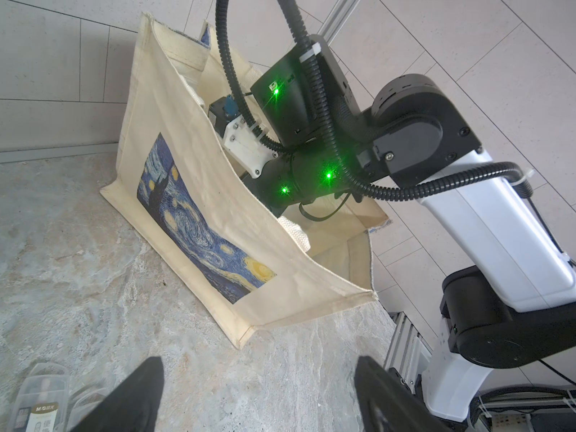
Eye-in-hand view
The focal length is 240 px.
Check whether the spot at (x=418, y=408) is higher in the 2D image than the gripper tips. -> no
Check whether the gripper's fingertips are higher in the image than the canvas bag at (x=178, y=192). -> no
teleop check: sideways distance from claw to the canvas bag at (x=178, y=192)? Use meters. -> 0.104 meters left
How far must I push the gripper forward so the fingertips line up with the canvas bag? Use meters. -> 0.227 meters
